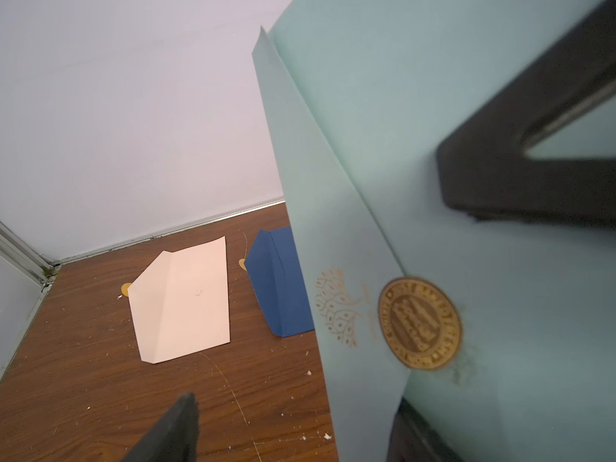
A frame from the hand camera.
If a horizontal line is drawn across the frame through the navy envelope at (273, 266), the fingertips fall below it.
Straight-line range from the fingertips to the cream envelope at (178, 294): 39.0 centimetres.
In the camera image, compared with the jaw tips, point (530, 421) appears lower.
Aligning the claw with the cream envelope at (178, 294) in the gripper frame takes 18.5 centimetres to the left and 17.1 centimetres down.
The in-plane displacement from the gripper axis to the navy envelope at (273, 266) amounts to 2.4 centimetres to the left and 12.8 centimetres down.
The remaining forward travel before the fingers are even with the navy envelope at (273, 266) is 30.9 centimetres.
